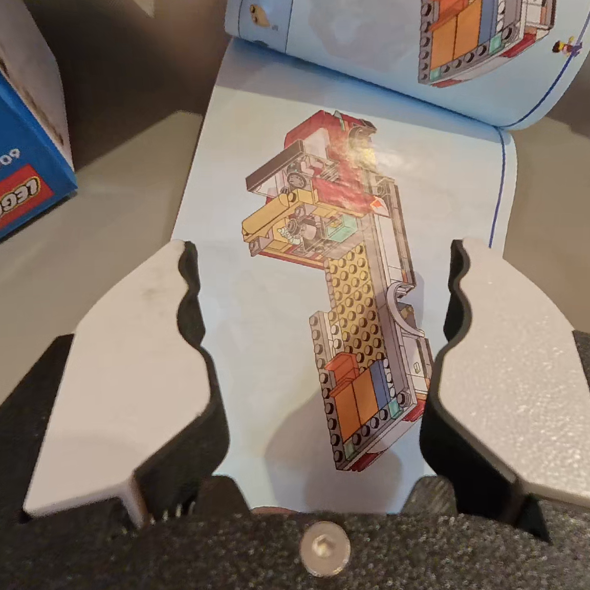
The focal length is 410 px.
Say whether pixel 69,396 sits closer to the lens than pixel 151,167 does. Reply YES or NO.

YES

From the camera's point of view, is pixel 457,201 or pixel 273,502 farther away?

pixel 457,201

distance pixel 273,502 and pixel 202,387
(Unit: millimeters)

78

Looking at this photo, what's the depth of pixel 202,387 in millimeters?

78

